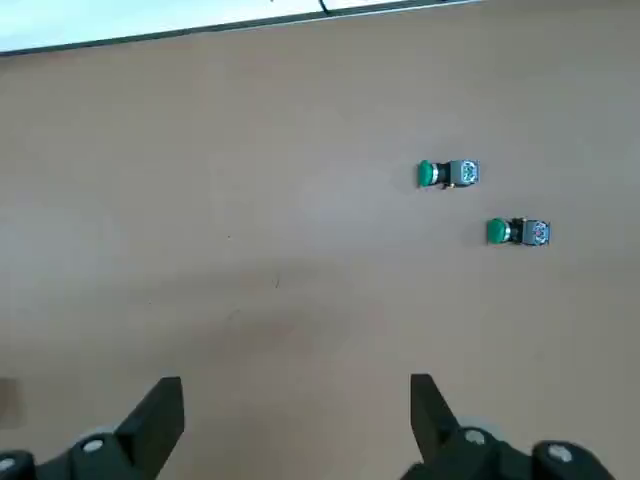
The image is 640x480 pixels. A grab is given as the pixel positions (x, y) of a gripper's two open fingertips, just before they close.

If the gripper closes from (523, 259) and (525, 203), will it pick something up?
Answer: Yes

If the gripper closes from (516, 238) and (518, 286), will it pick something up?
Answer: No

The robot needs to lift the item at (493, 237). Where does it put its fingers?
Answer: [[513, 250], [517, 211]]

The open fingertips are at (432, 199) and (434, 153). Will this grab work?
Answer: Yes

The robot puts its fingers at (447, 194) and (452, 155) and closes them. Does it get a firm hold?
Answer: Yes

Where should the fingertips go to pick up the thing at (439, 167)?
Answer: [[445, 194], [446, 156]]

